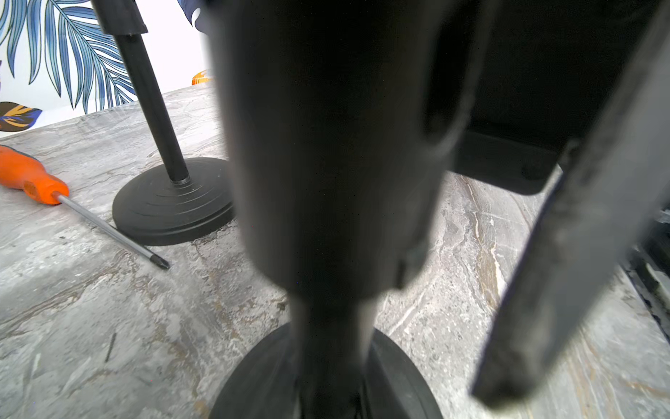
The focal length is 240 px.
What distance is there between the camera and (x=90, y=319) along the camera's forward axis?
0.15 m

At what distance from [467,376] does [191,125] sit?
434mm

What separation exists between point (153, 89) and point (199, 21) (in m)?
0.53

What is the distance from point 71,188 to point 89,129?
164mm

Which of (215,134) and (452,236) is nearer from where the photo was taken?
(452,236)

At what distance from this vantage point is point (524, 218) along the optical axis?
0.802ft

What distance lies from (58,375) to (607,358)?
307mm

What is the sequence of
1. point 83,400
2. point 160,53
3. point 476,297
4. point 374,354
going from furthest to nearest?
point 160,53
point 476,297
point 83,400
point 374,354

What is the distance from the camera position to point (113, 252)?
0.611ft

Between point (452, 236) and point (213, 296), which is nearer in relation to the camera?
point (213, 296)

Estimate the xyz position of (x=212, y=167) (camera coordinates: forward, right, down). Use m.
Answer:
(0.250, -0.128, -0.042)

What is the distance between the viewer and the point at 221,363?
0.14 meters

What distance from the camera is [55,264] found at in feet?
0.57

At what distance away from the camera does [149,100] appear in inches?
6.90

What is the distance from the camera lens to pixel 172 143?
201 millimetres

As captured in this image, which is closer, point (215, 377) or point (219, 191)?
point (215, 377)

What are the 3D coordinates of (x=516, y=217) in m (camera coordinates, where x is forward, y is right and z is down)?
(0.245, 0.181, 0.007)

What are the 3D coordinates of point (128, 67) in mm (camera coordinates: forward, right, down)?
(160, -143, -91)

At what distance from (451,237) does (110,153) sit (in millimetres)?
403

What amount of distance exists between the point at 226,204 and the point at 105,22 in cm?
13.4

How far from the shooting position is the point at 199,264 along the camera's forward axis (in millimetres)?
182

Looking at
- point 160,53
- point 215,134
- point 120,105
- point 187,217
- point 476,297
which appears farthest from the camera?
point 160,53

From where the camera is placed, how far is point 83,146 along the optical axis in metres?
0.30
